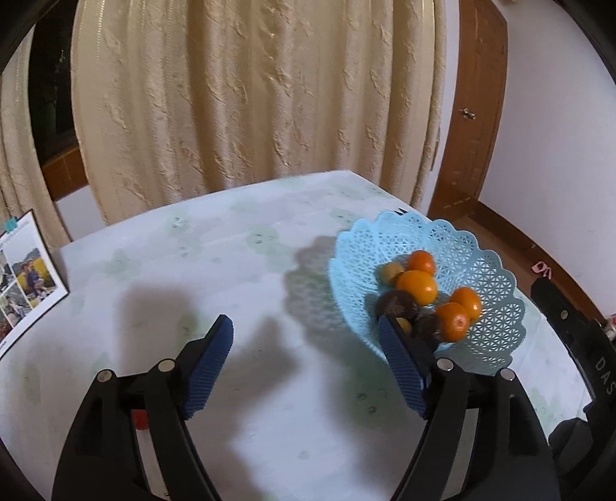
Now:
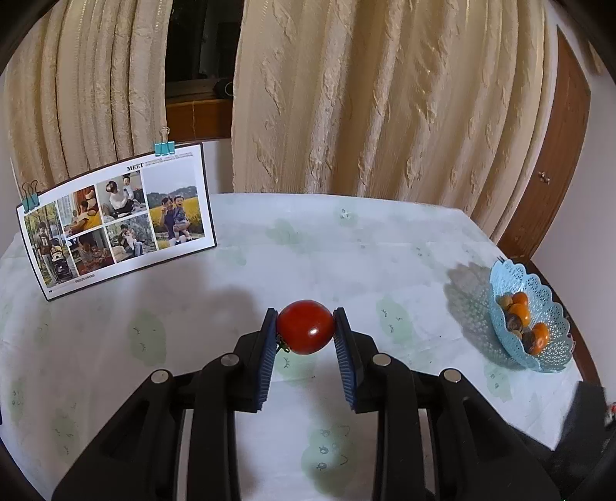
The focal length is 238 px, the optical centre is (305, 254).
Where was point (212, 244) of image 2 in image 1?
[65, 292]
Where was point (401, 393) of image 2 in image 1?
on the gripper
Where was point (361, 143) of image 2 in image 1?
[213, 137]
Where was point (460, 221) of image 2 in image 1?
[340, 182]
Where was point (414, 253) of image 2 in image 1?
[249, 243]
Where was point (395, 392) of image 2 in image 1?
on the gripper
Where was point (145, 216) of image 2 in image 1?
[16, 284]
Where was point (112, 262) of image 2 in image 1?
[11, 328]
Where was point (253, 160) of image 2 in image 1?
[122, 191]
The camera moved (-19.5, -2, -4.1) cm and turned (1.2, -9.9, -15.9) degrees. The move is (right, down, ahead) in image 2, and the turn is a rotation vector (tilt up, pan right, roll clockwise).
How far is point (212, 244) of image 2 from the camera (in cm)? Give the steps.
Same point in image 1: (65, 292)
Lens distortion: too large to triangulate
Depth ≈ 31.3 cm
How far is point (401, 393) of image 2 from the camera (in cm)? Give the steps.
Same point in image 1: it moves with the camera, so can't triangulate
Depth ≈ 6.1 cm
